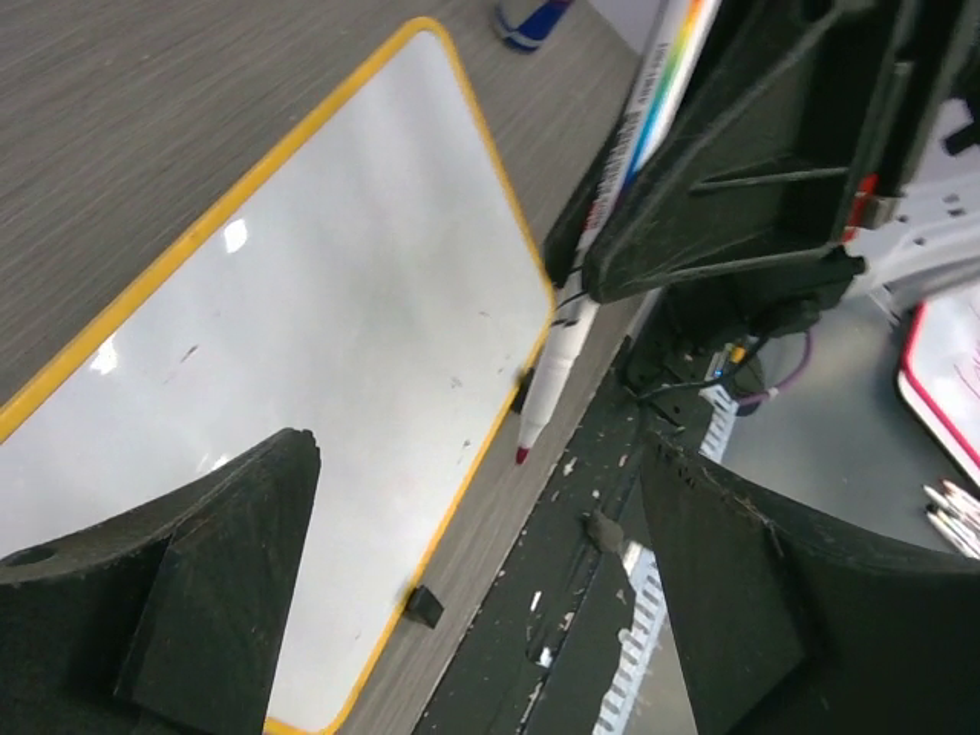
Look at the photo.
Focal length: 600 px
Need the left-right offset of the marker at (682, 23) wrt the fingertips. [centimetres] right by 4.8
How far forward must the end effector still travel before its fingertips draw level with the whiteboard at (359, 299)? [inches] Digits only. 4.6
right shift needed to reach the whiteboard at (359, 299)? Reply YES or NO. NO.
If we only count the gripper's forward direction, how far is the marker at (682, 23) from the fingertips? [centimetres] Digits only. 6.8
